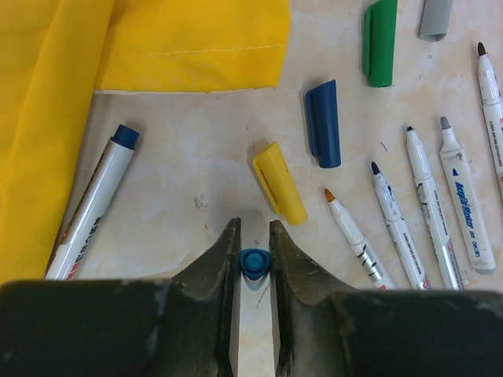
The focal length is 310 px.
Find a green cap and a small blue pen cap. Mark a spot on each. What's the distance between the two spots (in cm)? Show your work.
Green cap: pixel (381, 13), depth ≈ 14.7 cm
Small blue pen cap: pixel (322, 97), depth ≈ 14.4 cm
Difference in the image plane ≈ 5.1 cm
Depth difference = 14.7 − 14.4 = 0.3 cm
Straight-line distance = √(difference in the image plane² + depth difference²) = √(5.1² + 0.3²) = 5.1 cm
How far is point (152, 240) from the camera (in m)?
0.143
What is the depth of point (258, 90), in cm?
14.5
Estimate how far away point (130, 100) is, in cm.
13.0
